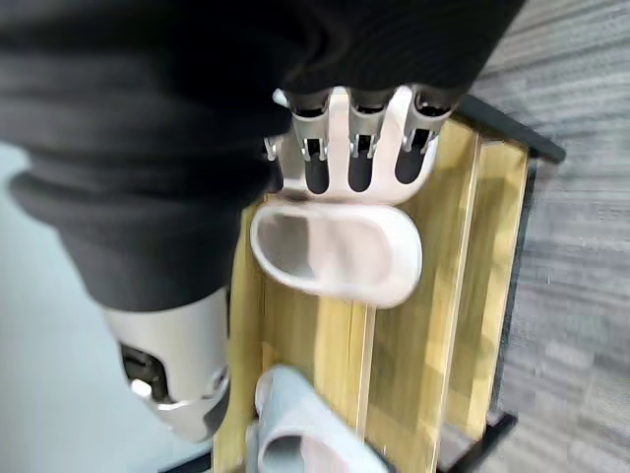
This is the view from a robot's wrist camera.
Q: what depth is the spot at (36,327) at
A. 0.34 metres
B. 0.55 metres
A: A
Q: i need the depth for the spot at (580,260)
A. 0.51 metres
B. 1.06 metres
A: A
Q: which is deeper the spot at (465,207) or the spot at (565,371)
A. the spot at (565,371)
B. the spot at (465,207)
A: A
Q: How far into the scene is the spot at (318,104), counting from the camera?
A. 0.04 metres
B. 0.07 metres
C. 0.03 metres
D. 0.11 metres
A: D
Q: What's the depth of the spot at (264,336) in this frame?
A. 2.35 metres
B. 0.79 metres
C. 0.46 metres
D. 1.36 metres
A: C
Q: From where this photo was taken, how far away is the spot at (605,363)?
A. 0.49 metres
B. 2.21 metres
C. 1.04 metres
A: A
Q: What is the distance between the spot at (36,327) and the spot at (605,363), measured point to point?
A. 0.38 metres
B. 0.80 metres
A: B
